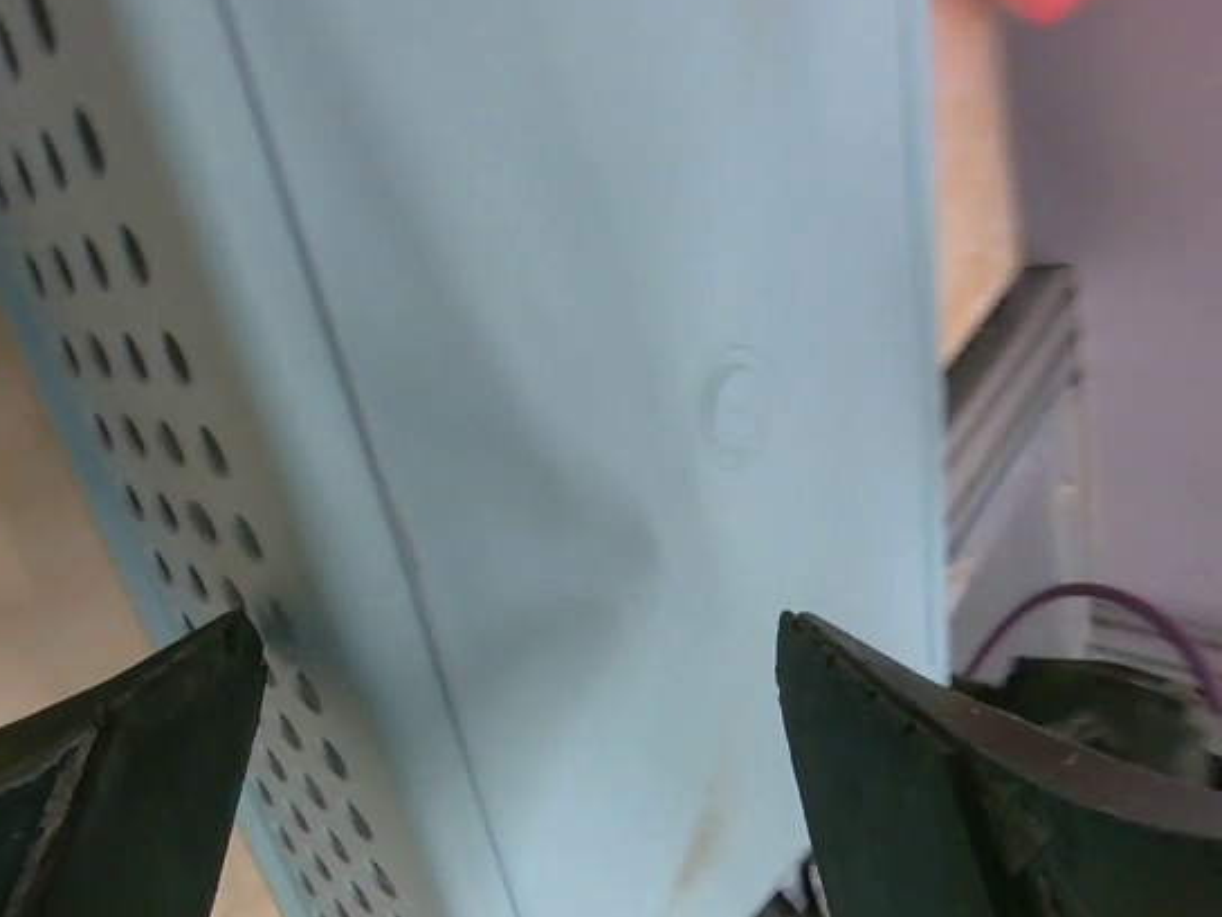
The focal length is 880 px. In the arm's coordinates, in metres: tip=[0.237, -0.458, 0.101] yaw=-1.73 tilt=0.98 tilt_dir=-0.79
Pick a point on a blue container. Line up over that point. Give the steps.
Blue container: at (639, 430)
Where the gripper would land: (520, 635)
Error right in the image ≈ 0.027 m
Error up in the image ≈ 0.035 m
Image right, in the arm's axes = (cos(yaw), sin(yaw)) = (cos(-1.73), sin(-1.73)) = (-0.159, -0.987)
Image up, in the arm's axes = (-sin(yaw), cos(yaw)) = (0.987, -0.159)
Move = error right × image right + error up × image up = 0.027 × (-0.159, -0.987) + 0.035 × (0.987, -0.159) = (0.030, -0.032) m
New position = tip + move = (0.237, -0.458) + (0.030, -0.032) = (0.267, -0.490) m
Length of the move = √(0.030² + (-0.032)²) = 0.044 m
Lined up already (within 0.02 m)? 0.044 ≥ 0.02, so no
